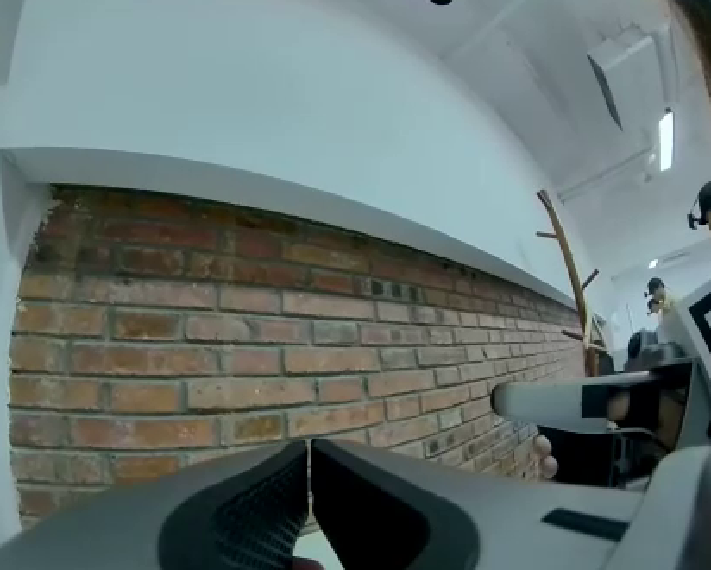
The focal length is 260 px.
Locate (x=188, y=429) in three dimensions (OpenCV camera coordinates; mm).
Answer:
(-250, 221, 311)

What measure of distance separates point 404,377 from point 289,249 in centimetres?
40.2

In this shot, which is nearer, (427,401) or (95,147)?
(95,147)

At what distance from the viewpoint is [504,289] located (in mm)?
1162

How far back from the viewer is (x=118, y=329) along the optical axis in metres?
0.296

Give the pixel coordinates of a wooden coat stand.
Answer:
(575, 270)

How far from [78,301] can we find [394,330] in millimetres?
651

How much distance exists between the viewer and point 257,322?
1.465 ft

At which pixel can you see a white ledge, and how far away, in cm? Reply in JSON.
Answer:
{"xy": [264, 197], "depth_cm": 44.1}

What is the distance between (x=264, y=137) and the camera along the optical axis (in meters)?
0.404

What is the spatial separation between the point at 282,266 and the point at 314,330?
14.6 cm

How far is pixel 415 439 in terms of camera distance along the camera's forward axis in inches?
22.50

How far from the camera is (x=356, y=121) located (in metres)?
0.573

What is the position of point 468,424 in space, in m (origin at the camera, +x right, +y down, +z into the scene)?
(0.352, 0.400, 0.712)

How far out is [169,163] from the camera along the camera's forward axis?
31.0 centimetres

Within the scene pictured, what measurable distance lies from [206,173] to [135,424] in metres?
0.404

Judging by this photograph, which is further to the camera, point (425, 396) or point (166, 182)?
point (425, 396)

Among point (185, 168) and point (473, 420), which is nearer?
point (185, 168)

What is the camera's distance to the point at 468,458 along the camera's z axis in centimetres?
66.9
